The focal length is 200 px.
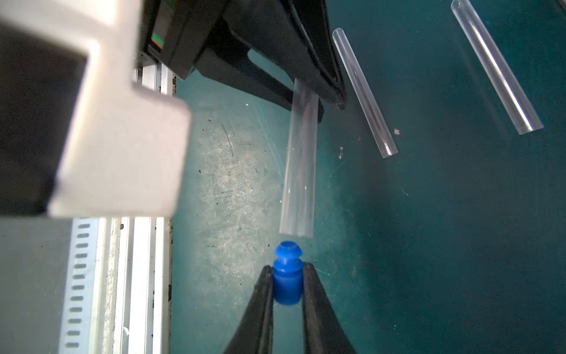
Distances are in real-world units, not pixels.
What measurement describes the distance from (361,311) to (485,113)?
220 millimetres

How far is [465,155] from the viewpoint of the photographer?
0.643ft

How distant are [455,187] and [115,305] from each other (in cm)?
38.0

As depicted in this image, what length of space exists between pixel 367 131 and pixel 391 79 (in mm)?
63

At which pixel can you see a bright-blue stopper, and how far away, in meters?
(286, 276), 0.085 meters

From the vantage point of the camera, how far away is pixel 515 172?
0.187 metres

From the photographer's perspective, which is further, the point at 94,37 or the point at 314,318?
the point at 314,318

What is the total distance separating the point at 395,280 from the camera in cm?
18.6

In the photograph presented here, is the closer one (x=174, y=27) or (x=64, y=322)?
(x=174, y=27)

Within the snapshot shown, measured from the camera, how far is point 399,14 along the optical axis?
9.25 inches

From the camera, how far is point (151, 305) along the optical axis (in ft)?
0.720

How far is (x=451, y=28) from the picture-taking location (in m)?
0.221

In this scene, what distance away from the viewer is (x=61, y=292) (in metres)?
0.237

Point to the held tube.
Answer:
(298, 171)

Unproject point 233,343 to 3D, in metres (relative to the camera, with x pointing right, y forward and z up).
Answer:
(-0.015, 0.060, -0.050)

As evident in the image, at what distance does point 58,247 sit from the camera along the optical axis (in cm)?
25.0

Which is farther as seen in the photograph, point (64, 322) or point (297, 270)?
point (64, 322)

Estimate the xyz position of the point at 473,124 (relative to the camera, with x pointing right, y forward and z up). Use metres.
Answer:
(0.193, 0.200, 0.038)

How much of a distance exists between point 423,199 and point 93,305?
377 millimetres
